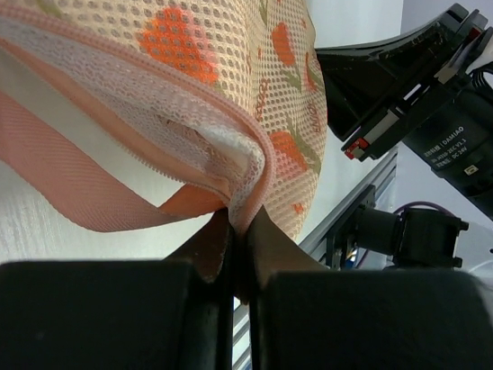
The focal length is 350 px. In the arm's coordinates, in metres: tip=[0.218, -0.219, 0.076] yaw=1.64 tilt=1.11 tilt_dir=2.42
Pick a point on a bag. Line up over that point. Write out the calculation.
Bag: pixel (220, 19)
Spot straight below the gripper: (130, 175)
Gap right in the image: about -0.029 m (measured in the arm's xy plane; from this camera angle, the point appears right of the landing spot)
Gap up in the image: about 0.066 m
Image right, in the arm's axes = (cos(yaw), sin(yaw)) = (cos(1.64), sin(1.64)) = (-0.069, 0.998)
Image up, in the arm's axes = (-sin(yaw), cos(yaw)) = (-0.998, -0.069)
Move = gap right * image right + gap up * image up = -0.029 * (-0.069, 0.998) + 0.066 * (-0.998, -0.069) = (-0.064, -0.033) m
New position = tip + move = (0.218, -0.219) + (-0.064, -0.033) = (0.154, -0.252) m
Distance to move = sqrt((-0.064)^2 + (-0.033)^2) = 0.072 m
Lined up before the move (within 0.02 m)? 0.072 >= 0.02, so no
